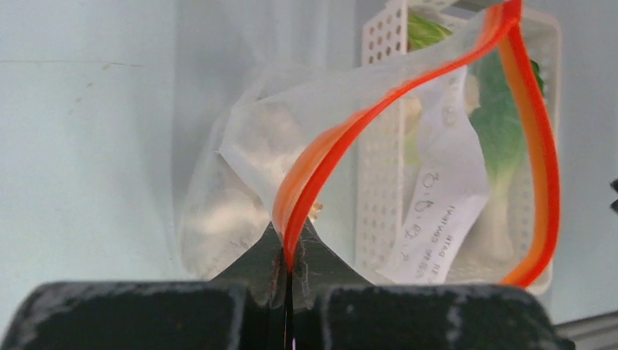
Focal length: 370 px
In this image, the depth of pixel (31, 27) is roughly 11.0 inches.
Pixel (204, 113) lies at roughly 13.2 inches from the camera.
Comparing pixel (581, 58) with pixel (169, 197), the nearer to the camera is pixel (169, 197).
